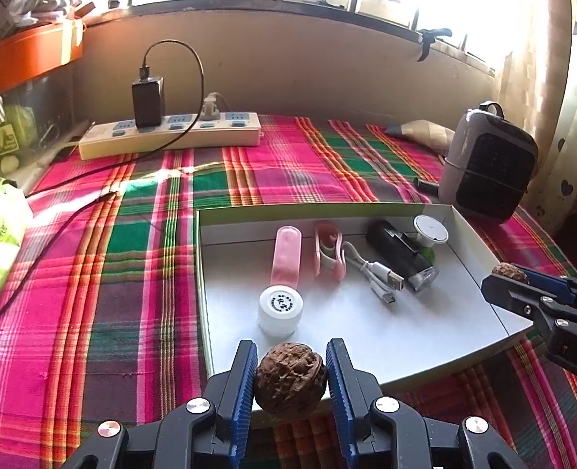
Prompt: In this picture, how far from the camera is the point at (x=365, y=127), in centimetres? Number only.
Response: 52.5

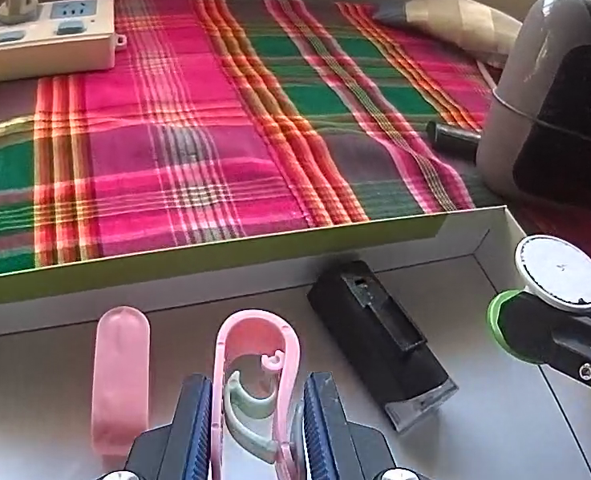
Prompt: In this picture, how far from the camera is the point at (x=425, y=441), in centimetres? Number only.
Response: 17.2

